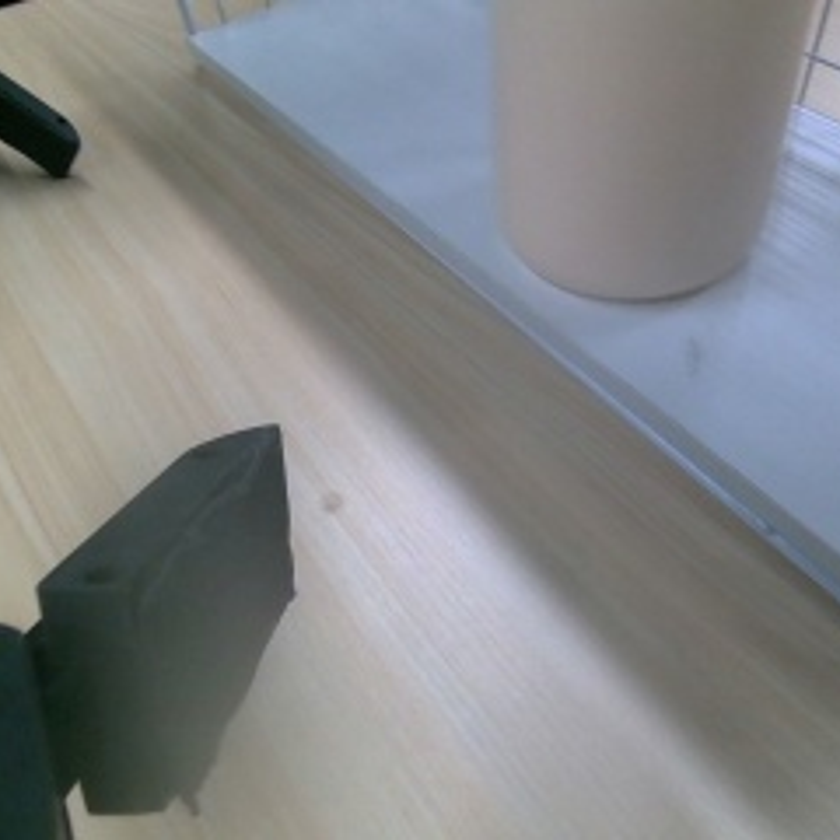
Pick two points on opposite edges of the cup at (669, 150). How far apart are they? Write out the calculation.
Physical size ~ 7.5 cm
Edges: (498, 150), (782, 150)
Size in the image = 782 - 498 = 284 px
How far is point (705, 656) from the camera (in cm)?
17.2
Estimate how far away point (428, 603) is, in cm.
18.2
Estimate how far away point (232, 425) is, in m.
0.221
